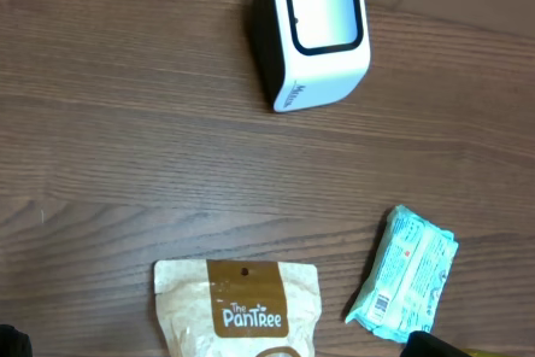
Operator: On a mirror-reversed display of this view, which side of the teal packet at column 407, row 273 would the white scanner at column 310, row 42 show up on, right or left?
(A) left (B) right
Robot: (B) right
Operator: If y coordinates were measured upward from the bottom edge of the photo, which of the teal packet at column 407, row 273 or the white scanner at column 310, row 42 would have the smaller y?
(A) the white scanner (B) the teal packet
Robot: (B) the teal packet
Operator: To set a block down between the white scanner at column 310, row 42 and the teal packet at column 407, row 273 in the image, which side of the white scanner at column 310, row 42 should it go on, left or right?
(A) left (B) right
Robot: (B) right
